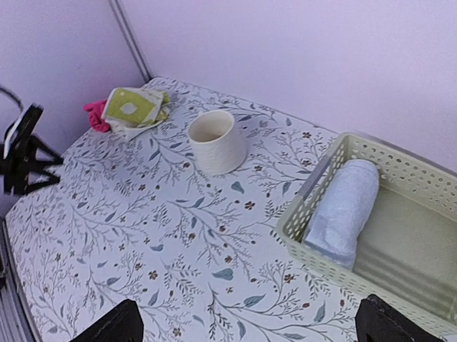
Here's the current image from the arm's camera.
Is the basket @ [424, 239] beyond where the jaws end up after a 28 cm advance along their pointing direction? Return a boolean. False
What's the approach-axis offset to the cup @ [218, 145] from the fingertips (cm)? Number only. 35.9
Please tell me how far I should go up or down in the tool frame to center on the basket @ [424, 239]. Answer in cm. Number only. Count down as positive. 13.6
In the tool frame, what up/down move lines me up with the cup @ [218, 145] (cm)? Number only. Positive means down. 4.3
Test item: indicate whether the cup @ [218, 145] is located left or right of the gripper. left
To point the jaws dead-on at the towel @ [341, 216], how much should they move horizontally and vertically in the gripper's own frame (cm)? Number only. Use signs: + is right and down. (12.5, 9.4)
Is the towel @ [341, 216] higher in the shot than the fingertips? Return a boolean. True
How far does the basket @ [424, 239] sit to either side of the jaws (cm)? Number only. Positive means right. 27.8
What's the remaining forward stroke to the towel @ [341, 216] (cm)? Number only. 21.6
